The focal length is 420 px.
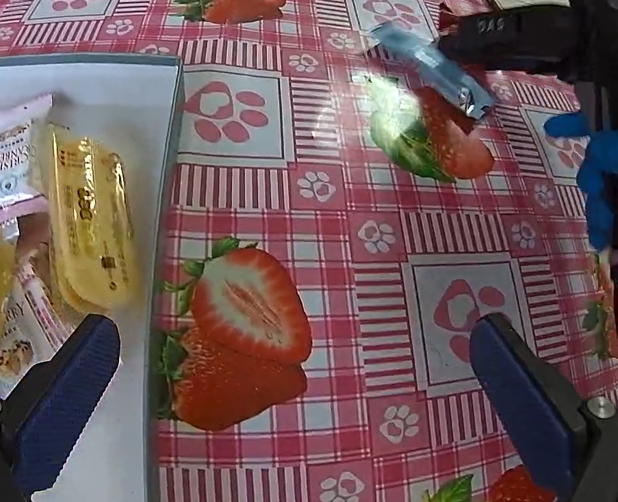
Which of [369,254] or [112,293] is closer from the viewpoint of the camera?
[112,293]

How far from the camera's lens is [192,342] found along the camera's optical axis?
174 millimetres

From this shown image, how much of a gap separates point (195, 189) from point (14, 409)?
0.486ft

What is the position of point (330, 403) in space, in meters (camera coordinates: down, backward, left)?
(0.067, -0.175, -0.009)

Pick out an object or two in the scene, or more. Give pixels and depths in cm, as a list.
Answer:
- white box (166,169): 16.8 cm
- blue packet (431,70): 25.3 cm
- strawberry tablecloth (304,210): 20.9 cm
- yellow packet (92,225): 15.3 cm
- pink-white packet (0,169): 15.4 cm

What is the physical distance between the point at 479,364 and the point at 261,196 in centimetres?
13.5

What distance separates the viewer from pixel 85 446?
5.66 inches

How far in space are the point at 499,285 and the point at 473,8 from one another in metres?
0.273

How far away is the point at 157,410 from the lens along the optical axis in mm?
159

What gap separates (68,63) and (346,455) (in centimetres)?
23.5

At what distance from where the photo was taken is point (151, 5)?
0.246m

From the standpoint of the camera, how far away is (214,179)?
205 millimetres

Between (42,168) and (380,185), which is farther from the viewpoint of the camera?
(380,185)

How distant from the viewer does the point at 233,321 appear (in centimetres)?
18.1

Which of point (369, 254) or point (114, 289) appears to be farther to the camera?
point (369, 254)

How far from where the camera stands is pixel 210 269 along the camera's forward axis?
18.8 centimetres

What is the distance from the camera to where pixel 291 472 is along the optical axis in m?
0.160

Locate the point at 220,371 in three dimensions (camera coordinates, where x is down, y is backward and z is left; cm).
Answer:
(5.2, -17.2, 3.7)
